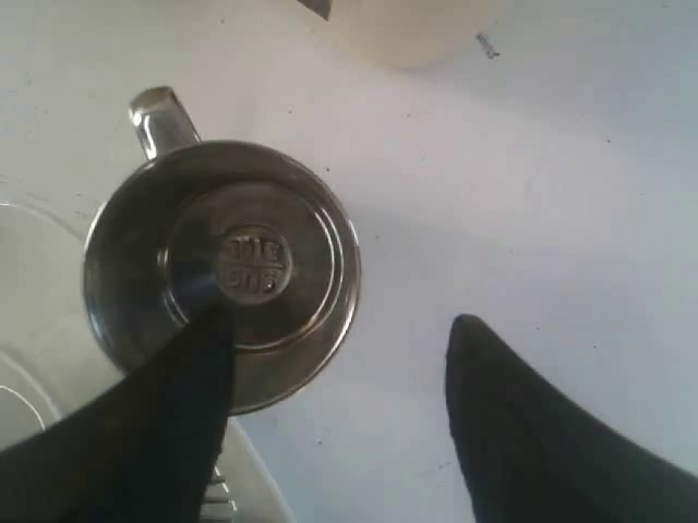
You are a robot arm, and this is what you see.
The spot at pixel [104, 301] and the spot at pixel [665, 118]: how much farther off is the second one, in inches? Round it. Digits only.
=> 4
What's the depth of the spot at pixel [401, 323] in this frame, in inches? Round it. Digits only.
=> 10
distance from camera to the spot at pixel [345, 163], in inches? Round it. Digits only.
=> 10
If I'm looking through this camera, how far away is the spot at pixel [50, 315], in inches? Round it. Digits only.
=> 9
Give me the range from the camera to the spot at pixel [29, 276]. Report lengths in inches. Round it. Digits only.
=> 9
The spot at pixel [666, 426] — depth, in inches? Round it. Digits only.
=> 10
